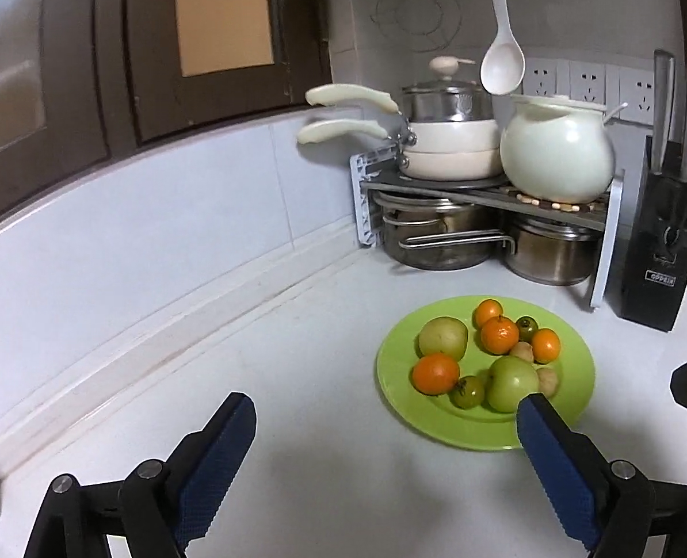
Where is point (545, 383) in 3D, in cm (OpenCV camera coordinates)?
(17.5, 9.0, 26.2)

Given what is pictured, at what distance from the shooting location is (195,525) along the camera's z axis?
63 mm

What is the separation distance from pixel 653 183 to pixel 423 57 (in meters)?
0.408

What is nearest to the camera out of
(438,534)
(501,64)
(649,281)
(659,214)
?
(438,534)

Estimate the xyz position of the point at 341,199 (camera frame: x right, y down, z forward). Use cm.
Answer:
(-0.5, -13.4, 58.6)

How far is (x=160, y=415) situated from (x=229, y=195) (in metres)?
0.283

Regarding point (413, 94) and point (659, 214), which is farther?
point (413, 94)

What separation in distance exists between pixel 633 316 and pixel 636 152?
0.886 ft

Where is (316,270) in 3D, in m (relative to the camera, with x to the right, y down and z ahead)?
(-0.044, -0.014, 0.564)

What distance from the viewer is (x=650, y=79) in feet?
1.011

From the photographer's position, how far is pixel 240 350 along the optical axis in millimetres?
417

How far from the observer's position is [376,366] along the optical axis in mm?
359

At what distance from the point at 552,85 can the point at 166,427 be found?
0.709 metres

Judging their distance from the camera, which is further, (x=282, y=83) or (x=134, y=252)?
(x=282, y=83)

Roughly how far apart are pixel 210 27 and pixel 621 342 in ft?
2.282

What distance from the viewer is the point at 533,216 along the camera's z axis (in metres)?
0.421

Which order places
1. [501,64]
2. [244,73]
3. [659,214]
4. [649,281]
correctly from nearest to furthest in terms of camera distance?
[659,214] → [649,281] → [501,64] → [244,73]

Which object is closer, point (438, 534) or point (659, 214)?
point (438, 534)

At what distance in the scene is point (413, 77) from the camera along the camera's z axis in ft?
1.716

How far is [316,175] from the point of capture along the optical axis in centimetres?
53.5

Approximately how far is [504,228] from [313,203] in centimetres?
29.2

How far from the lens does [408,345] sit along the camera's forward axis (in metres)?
0.359

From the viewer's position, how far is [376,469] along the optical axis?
25.2 cm
